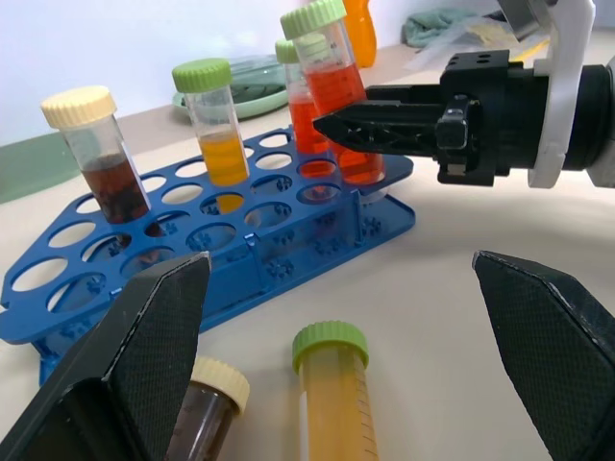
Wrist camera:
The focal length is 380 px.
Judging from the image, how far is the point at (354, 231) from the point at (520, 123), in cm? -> Straight line: 11 centimetres.
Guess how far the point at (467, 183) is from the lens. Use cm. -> Roughly 20 centimetres.
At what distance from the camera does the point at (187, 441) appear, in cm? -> 14 centimetres, roughly.
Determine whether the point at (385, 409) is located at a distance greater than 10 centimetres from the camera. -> Yes
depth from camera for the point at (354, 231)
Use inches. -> 10 inches or so.
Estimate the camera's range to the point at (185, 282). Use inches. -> The point at (185, 282) sits about 3 inches away.
